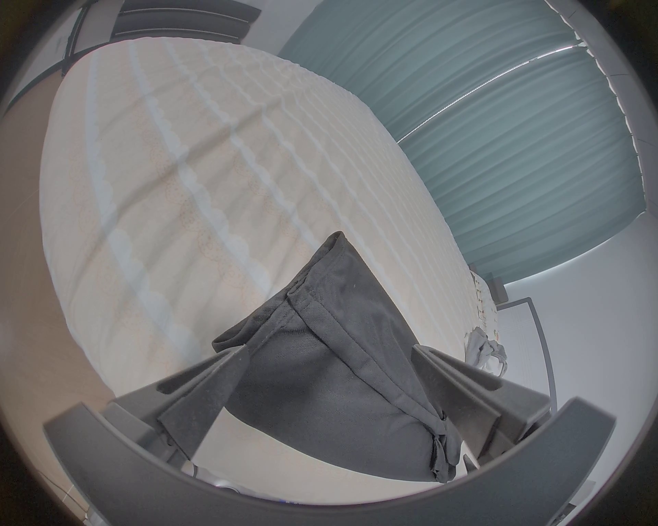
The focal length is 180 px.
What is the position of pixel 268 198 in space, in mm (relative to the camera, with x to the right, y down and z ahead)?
(-63, -69, 177)

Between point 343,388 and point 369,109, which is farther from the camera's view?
point 369,109

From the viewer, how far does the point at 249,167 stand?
17.2 centimetres

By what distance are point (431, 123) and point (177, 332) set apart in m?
1.74

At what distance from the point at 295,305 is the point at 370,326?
95 mm

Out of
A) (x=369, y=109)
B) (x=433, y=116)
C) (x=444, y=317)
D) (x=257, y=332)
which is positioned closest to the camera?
(x=257, y=332)

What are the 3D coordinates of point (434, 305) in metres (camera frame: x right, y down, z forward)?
(0.255, 0.101, 0.385)

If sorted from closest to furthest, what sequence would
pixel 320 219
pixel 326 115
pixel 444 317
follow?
pixel 320 219 → pixel 326 115 → pixel 444 317

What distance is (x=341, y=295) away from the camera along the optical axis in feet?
0.55

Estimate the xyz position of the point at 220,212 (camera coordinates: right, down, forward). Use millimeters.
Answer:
(-93, -44, 138)

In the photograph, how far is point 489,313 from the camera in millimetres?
883

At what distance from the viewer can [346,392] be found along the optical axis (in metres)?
0.14

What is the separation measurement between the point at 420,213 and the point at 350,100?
64.7 centimetres

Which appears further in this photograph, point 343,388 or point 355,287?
point 355,287

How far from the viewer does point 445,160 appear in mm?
1153

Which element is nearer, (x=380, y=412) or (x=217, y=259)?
(x=217, y=259)

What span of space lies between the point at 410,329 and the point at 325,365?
0.17 meters

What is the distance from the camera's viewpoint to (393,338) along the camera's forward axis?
0.20m

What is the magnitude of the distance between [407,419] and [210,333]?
267mm

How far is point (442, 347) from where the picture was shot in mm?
352

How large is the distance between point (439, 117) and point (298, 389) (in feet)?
5.71

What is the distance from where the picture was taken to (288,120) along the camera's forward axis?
25.1 cm

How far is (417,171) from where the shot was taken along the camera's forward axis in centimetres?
131.1
